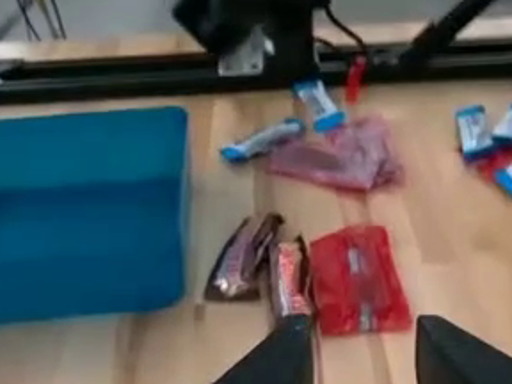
Operator: Q: distance between the red packet at (x=356, y=287) and the blue bin at (x=9, y=221)?
A) 0.307 m B) 0.543 m
Robot: A
Operator: Measure the width of the red packet at (x=356, y=287) from the image.
A) 0.141 m B) 0.044 m C) 0.064 m D) 0.095 m
Robot: C
Operator: What's the distance to the red packet at (x=356, y=287) from the camera position?
A) 0.900 m B) 0.418 m
Robot: B
